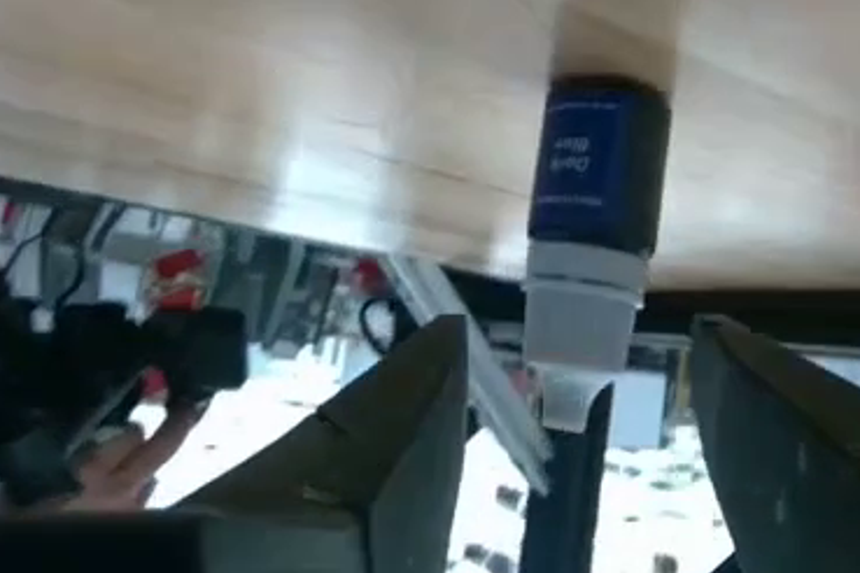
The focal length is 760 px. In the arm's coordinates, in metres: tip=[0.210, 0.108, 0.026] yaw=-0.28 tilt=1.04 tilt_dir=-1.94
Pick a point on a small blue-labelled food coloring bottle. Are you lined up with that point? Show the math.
Small blue-labelled food coloring bottle: at (602, 168)
Going straight down, the gripper lands at: (595, 355)
Gap right in the image ~ -0.003 m
Gap up in the image ~ 0.010 m
Image right, in the arm's axes = (cos(yaw), sin(yaw)) = (cos(-0.28), sin(-0.28)) = (0.961, -0.276)
Image up, in the arm's axes = (-sin(yaw), cos(yaw)) = (0.276, 0.961)
Move = gap right * image right + gap up * image up = -0.003 * (0.961, -0.276) + 0.010 * (0.276, 0.961) = (0.000, 0.010) m
New position = tip + move = (0.210, 0.108) + (0.000, 0.010) = (0.210, 0.118) m
Distance to move = sqrt(0.000**2 + 0.010**2) = 0.010 m
Lined up (within 0.02 m)? 0.010 < 0.02, so yes
